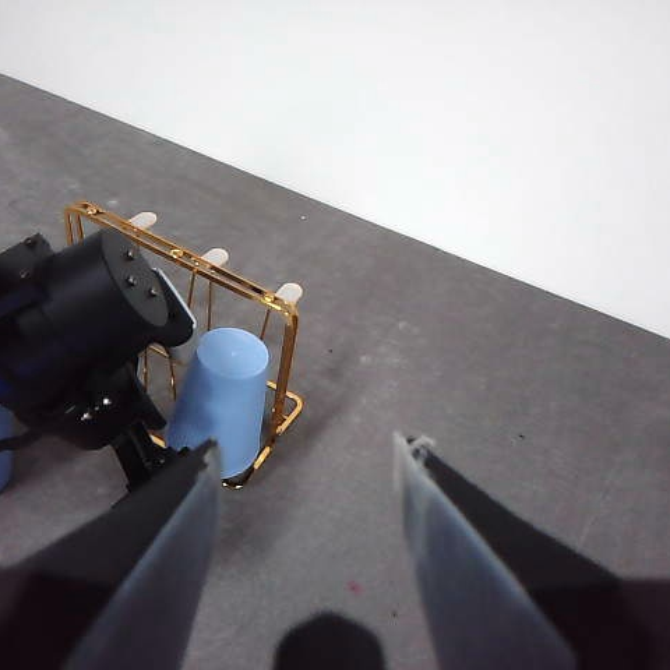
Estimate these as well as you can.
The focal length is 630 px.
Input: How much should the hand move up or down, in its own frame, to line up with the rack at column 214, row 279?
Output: 0.068 m down.
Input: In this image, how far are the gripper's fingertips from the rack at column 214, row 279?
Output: 0.379 m.
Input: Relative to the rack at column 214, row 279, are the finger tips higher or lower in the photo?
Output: Lower.
